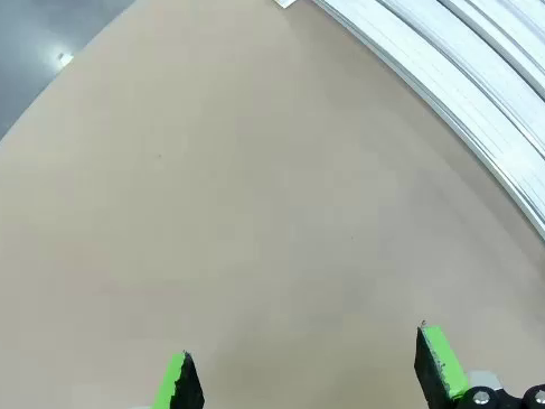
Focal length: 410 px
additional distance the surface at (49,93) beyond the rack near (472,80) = 80 mm
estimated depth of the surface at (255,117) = 268 mm
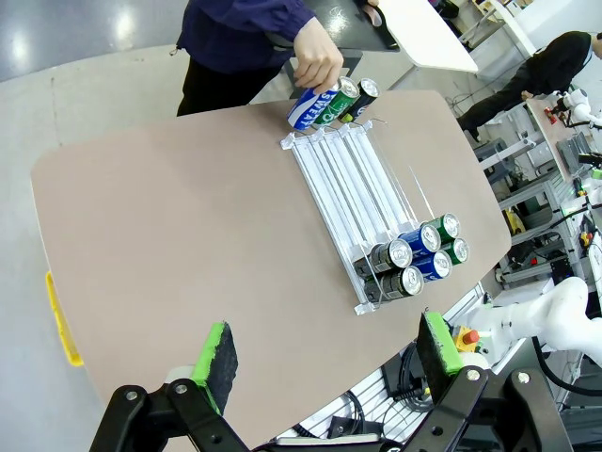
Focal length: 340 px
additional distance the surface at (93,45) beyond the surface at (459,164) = 478 mm
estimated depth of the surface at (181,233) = 542 mm
